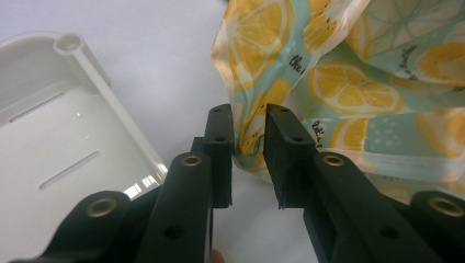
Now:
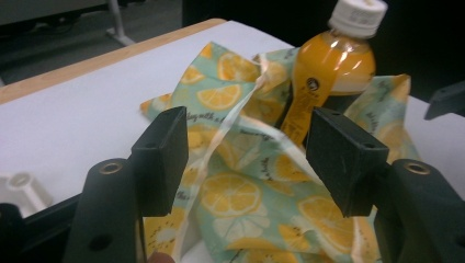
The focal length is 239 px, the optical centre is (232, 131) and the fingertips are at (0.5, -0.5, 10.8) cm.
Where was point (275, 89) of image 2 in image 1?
out of view
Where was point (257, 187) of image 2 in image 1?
[392, 89]
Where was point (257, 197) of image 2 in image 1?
[396, 99]
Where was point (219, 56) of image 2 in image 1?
out of view
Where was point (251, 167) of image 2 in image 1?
[388, 57]
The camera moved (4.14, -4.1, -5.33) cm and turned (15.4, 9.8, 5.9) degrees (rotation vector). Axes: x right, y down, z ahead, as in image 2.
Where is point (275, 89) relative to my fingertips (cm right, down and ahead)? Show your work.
Match in image 1: out of view, so can't triangulate
Estimated depth ≈ 21.3 cm
Right of the camera = (x − centre x) × depth ÷ focal length = (275 − 232) × 21.3 ÷ 239 = 3.8 cm
Down from the camera = (y − centre y) × depth ÷ focal length = (89 − 131) × 21.3 ÷ 239 = -3.7 cm
From the fingertips = (right, down, depth) − fingertips = (3.8, -3.7, 21.3) − (0.5, -0.5, 10.8) = (3.3, -3.2, 10.5) cm
Would the fingertips close on that exact spot? no
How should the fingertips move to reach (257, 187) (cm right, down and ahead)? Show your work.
Match in image 1: (392, 89)
Lens distortion: small
With the camera's turn undone = (392, 89) rotated by (-15.4, -9.8, -5.9) degrees = (335, 142)
Parallax in x = 335 − 257 = 78 px
Pixels from centre = 335 − 232 = 103 px
Depth = (focal length × move right − pixels from centre × move ahead) ÷ parallax = (239 × 4.14 − 103 × (-5.33)) ÷ 78 = (989.46 − (-548.99)) ÷ 78 = 1538.45 ÷ 78 = 19.7 cm
Right of the camera = (x − centre x) × depth ÷ focal length = (257 − 232) × 19.7 ÷ 239 = 2.1 cm
Down from the camera = (y − centre y) × depth ÷ focal length = (187 − 131) × 19.7 ÷ 239 = 4.6 cm
From the fingertips = (right, down, depth) − fingertips = (2.1, 4.6, 19.7) − (0.5, -0.5, 10.8) = (1.6, 5.1, 8.9) cm
Would the fingertips close on that exact spot? no
